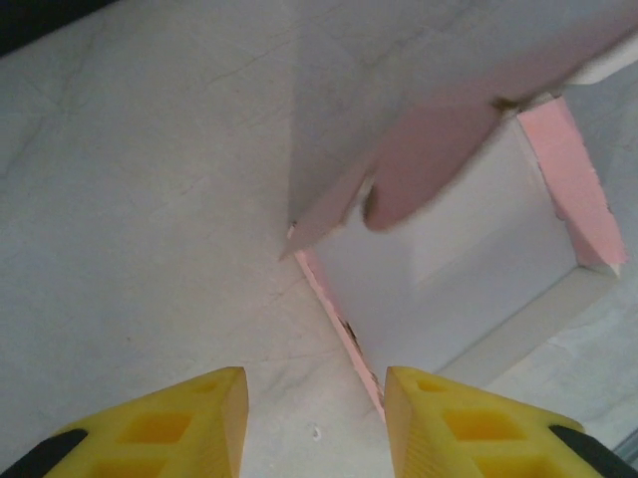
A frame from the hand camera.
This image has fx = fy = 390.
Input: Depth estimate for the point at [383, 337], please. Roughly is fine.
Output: 0.26 m
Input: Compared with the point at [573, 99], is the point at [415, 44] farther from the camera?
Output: No
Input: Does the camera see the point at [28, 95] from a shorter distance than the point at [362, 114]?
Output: Yes
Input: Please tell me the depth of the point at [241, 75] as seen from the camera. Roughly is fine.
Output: 0.22 m
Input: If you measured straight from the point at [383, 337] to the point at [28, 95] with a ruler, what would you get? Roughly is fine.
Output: 0.24 m
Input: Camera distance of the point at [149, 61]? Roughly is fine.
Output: 0.21 m
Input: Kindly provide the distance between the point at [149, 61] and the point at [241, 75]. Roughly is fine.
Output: 0.05 m
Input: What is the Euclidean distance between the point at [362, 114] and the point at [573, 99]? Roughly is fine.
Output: 0.18 m
